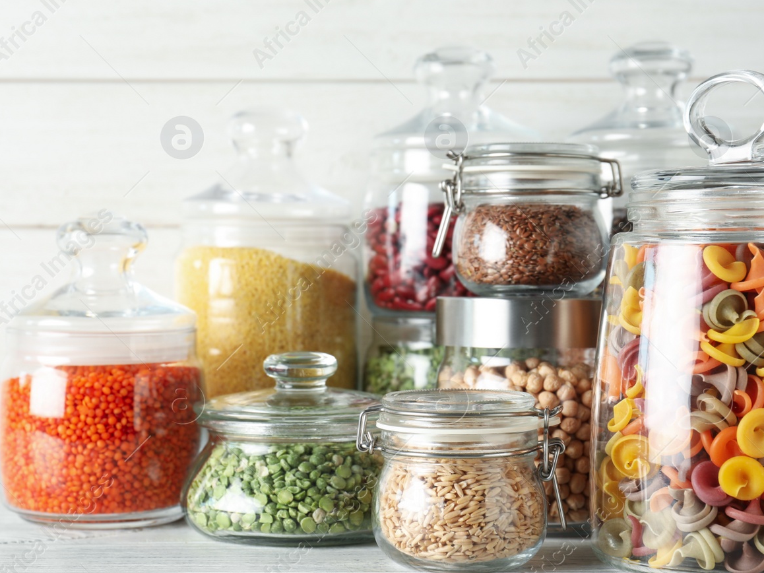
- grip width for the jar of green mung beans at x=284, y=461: 11.2 centimeters
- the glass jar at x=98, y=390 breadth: 11.4 centimeters
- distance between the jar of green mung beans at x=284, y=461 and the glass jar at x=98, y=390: 11.7 centimeters
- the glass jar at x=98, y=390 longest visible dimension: 18.0 centimeters
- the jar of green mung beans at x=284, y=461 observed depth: 74.2 centimeters
